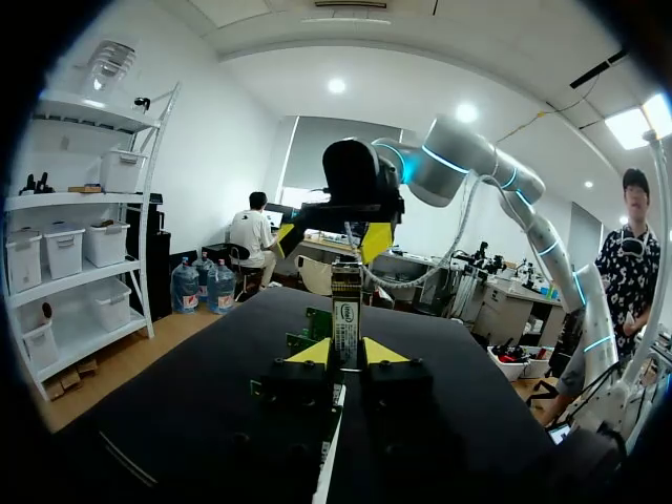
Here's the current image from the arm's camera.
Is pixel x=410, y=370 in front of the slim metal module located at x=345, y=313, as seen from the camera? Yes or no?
yes

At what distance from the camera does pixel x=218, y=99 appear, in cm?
around 166.4 centimeters

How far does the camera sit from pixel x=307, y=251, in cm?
around 306.2 centimeters

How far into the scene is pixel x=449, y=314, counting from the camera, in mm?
around 2461 millimeters

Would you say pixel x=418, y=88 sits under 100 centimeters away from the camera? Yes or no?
no

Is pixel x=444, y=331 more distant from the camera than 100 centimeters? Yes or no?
no

